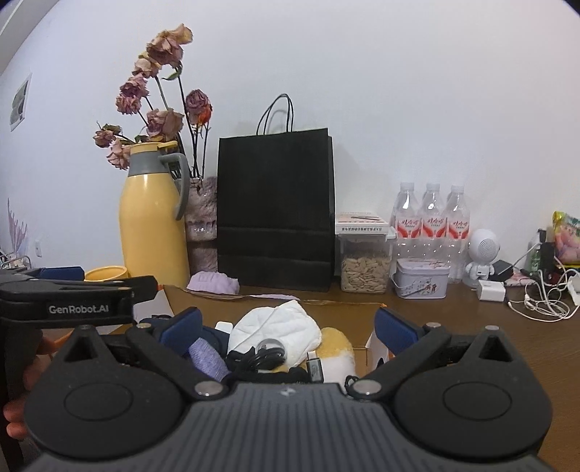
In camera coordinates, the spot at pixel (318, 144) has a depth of 49.8 cm.
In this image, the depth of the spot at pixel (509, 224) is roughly 52.2 cm.
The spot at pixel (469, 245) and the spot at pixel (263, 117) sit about 58.3 cm from each other.
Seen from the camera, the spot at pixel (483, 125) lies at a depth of 49.3 cm.
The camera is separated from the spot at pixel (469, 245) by 52.4 cm.
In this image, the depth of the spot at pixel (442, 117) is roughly 52.0 cm.
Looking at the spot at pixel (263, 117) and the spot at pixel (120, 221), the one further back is the spot at pixel (263, 117).
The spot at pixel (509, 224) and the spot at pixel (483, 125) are 25.9 cm apart.
